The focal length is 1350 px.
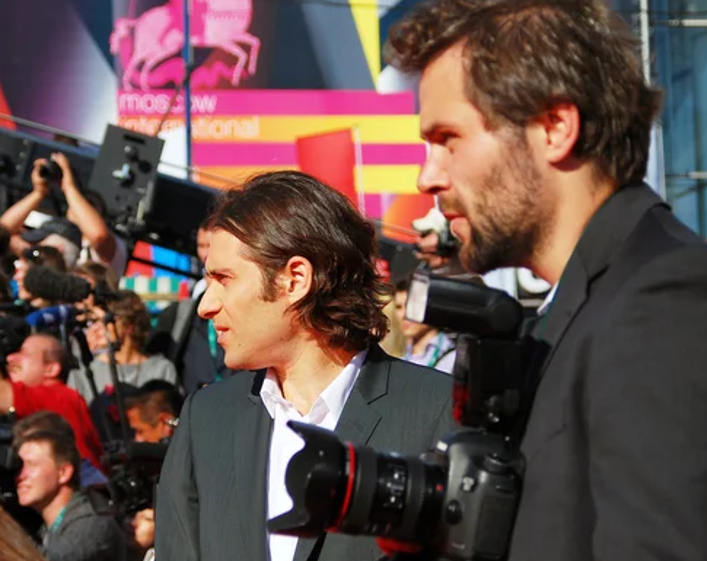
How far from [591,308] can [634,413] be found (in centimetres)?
17

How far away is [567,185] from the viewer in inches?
67.1

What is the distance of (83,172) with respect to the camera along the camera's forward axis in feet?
30.1

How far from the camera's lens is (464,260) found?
1.76 metres

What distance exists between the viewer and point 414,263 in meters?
7.81

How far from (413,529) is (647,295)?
40 centimetres

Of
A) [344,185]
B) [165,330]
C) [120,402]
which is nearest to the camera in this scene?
[120,402]

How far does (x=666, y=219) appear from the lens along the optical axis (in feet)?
5.52

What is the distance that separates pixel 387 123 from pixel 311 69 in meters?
1.03

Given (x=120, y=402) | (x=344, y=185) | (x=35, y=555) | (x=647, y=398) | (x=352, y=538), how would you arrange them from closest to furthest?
(x=647, y=398)
(x=352, y=538)
(x=35, y=555)
(x=120, y=402)
(x=344, y=185)

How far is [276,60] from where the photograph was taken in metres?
13.6

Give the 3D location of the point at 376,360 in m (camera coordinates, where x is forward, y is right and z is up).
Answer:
(2.94, 0.05, -0.17)

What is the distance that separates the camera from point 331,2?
13.5 metres

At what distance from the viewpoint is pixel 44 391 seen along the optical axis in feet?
20.6

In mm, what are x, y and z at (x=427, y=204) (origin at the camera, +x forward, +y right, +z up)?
(13038, 718, 732)

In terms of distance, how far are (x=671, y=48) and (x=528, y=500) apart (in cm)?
1161

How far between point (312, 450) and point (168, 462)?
124 cm

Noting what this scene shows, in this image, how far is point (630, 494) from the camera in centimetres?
149

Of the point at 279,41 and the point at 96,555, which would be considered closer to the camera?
the point at 96,555

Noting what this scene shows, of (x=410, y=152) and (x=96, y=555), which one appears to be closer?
(x=96, y=555)

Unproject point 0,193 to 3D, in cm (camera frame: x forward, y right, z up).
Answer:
(939, -245, 61)

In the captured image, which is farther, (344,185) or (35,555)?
(344,185)

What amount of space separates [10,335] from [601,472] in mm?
4899
